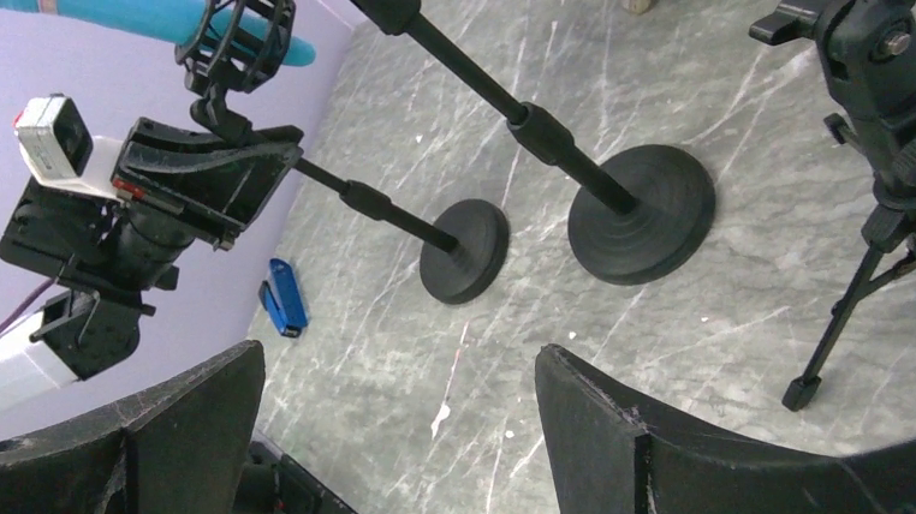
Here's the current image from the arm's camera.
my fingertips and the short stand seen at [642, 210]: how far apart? Approximately 28.8 centimeters
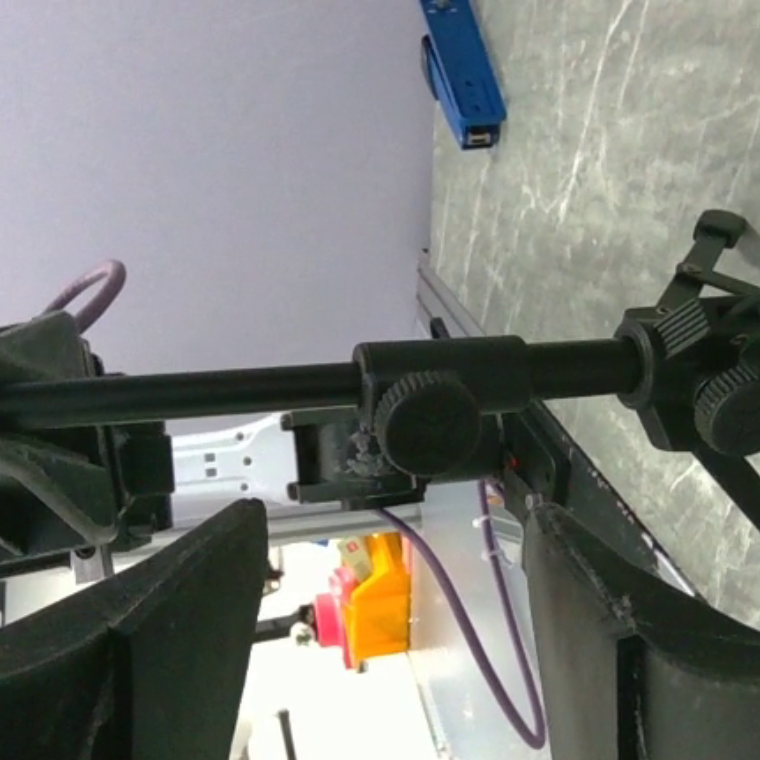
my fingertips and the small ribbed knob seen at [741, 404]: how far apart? Approximately 8.3 centimeters
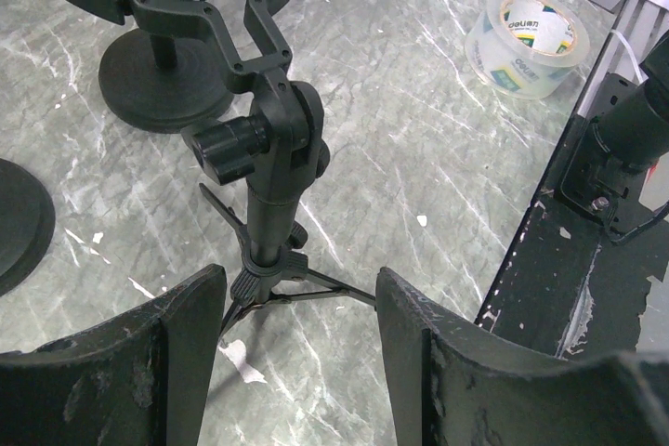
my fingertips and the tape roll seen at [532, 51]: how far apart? Approximately 35.8 centimeters
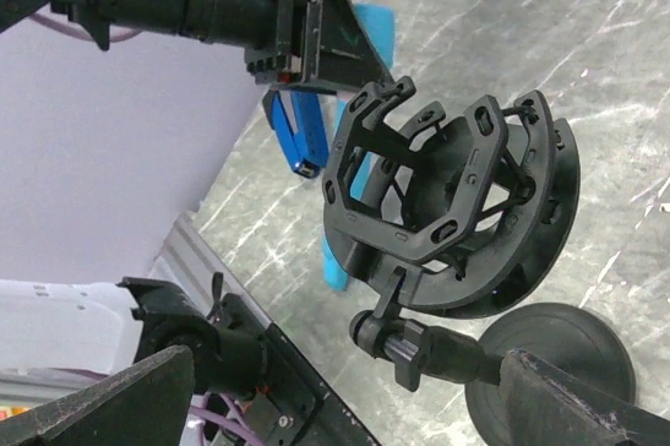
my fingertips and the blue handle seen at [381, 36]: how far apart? Approximately 33.9 centimeters
